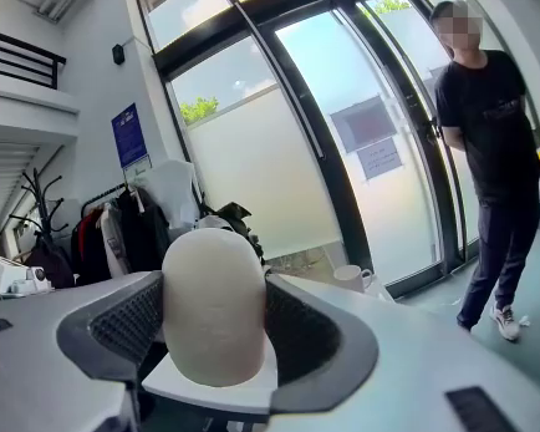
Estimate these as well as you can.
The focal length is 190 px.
Query: What depth would a depth sensor at the camera report for point x=289, y=233 in meters?
Result: 1.45 meters
Query: i need the depth for point x=147, y=136
Give it in meters.
Result: 1.04 meters
Query: If I'm looking through this camera, how far away is point x=229, y=80 in meters?
Result: 1.26 meters
Query: Point x=92, y=201 vs point x=85, y=177: is the first one nearer the camera? Write 1 for yes and 0 for no.
Result: 1
Query: How far is point x=189, y=69 from where the picture was taken in meters?
Result: 1.26 meters
